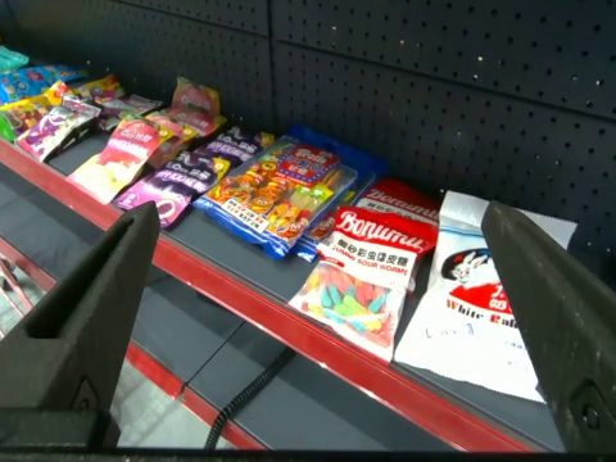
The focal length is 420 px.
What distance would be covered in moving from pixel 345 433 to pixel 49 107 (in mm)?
856

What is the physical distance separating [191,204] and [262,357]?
1.373 feet

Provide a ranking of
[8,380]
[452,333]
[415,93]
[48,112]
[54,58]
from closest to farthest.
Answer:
[8,380]
[452,333]
[415,93]
[48,112]
[54,58]

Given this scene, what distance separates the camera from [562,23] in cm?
44.1

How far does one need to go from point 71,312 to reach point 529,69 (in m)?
0.53

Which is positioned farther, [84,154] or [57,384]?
[84,154]

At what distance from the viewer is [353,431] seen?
2.574ft

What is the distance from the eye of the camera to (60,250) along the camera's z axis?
1.10 meters

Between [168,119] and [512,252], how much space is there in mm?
724

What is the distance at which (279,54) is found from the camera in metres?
0.66

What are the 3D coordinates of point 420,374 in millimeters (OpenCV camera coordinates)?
(113, 145, 433)

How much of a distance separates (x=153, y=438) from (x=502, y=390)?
0.75m

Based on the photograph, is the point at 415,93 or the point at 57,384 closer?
the point at 57,384

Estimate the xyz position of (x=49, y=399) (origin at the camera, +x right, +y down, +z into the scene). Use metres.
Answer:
(-0.042, 0.027, 0.065)

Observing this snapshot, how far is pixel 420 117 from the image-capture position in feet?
1.93

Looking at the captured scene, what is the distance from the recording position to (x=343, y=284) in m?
0.48

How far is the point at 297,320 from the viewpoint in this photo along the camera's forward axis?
47.4 cm

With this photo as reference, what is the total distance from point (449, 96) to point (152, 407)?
2.777 ft

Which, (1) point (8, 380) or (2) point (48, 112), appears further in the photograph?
(2) point (48, 112)

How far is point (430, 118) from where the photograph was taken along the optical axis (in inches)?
22.86

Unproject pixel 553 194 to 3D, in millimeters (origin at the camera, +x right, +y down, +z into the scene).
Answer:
(311, -46, 549)

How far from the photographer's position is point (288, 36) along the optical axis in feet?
2.06

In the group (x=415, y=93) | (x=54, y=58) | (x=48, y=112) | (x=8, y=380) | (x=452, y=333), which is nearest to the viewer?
(x=8, y=380)
